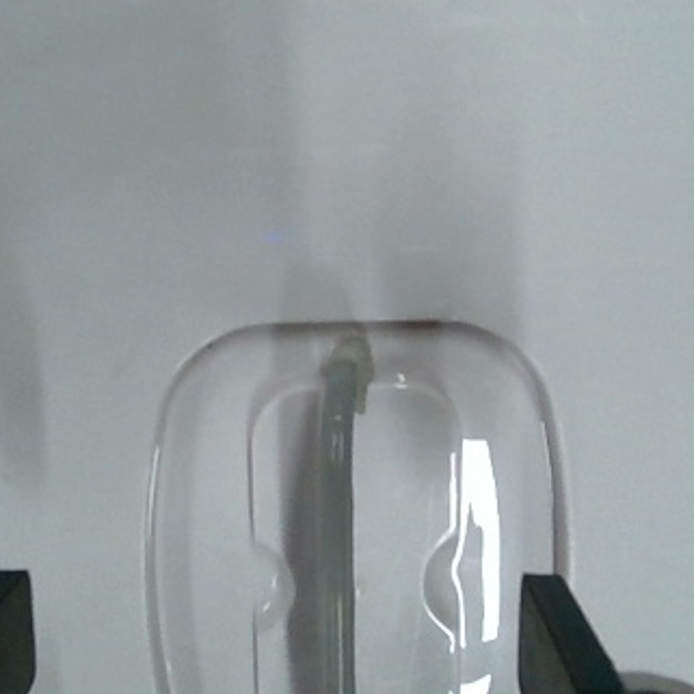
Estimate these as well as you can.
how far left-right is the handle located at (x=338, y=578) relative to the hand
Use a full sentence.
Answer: To line the gripper up with the handle located at (x=338, y=578), it needs to move 12 mm right.
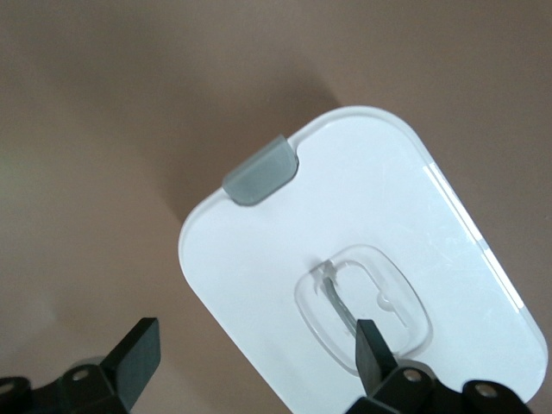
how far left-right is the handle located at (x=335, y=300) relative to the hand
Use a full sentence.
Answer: To line the gripper up with the handle located at (x=335, y=300), it needs to move 61 mm right.
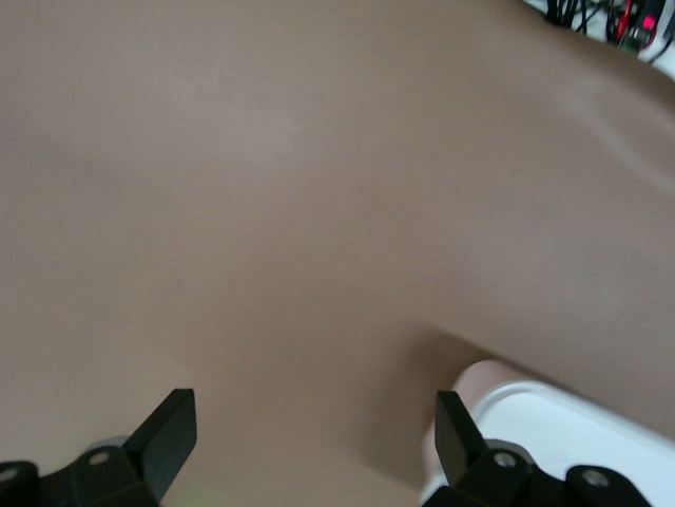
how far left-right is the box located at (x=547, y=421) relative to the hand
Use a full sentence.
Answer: To line the gripper up with the box located at (x=547, y=421), it needs to move 254 mm right.
